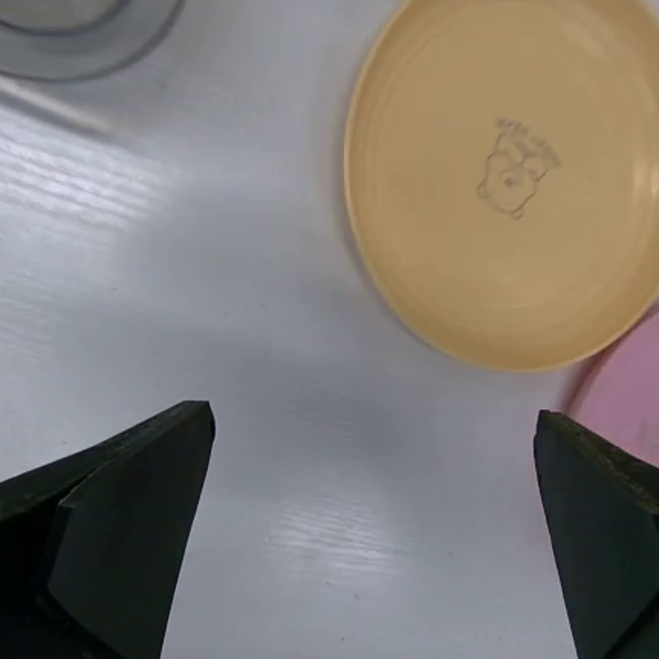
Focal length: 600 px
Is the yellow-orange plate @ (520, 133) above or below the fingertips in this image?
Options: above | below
above
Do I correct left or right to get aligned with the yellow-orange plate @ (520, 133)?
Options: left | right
right
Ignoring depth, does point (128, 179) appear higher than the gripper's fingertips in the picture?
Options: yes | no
yes
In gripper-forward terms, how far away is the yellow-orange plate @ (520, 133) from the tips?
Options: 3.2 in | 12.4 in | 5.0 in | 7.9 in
7.9 in
